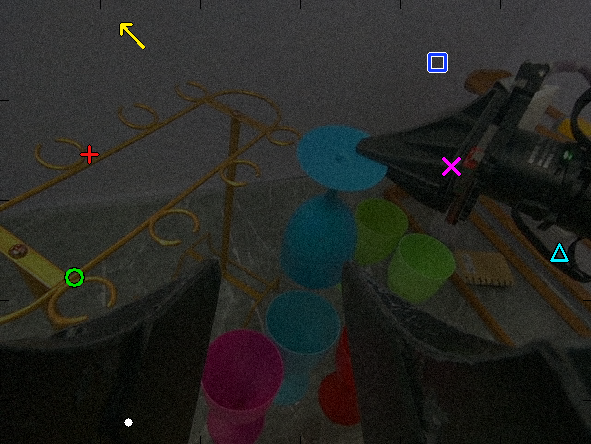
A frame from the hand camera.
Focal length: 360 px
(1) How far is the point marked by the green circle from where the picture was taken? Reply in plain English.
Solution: The point marked by the green circle appears at a camera distance of 20.9cm.
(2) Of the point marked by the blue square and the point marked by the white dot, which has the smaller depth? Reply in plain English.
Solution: Depth-wise, of the point marked by the blue square and the point marked by the white dot, the nearer is the point marked by the white dot.
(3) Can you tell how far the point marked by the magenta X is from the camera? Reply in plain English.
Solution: From the look of it, the point marked by the magenta X is 25.2cm from the camera.
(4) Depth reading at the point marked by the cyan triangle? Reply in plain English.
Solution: From the viewpoint of this photo, the point marked by the cyan triangle is 63.5cm away.
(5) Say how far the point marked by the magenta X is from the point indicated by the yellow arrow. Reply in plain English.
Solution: The segment joining the point marked by the magenta X and the point indicated by the yellow arrow has a length of 50.7cm.
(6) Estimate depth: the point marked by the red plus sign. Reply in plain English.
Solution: In this image, the depth of the point marked by the red plus sign is roughly 64.1cm.
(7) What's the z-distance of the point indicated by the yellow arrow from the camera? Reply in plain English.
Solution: The point indicated by the yellow arrow sits 51.3cm from the camera.
